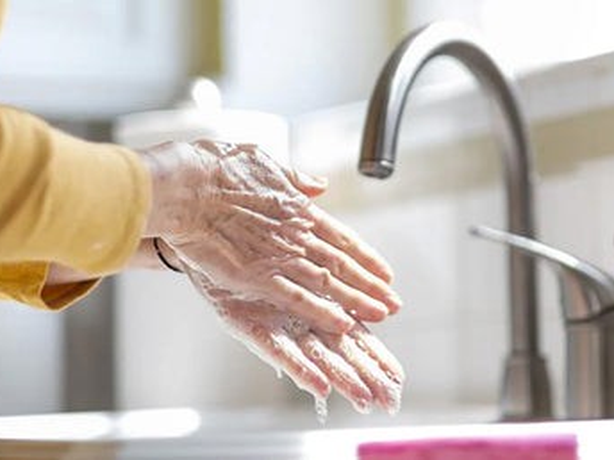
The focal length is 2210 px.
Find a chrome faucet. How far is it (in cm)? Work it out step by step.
Position in the image: (516, 188)
Edge pixels: (420, 31), (548, 416)
Size in pixels = √((548 − 420)² + (416 − 31)²) = 406 px
Actual size ≈ 36.7 cm
Distance from the camera = focal length × actual size ÷ size in pixels = 2210 × 36.7 ÷ 406 = 199.8 cm
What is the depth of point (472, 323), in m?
2.343
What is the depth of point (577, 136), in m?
2.173
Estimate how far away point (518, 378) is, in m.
2.003
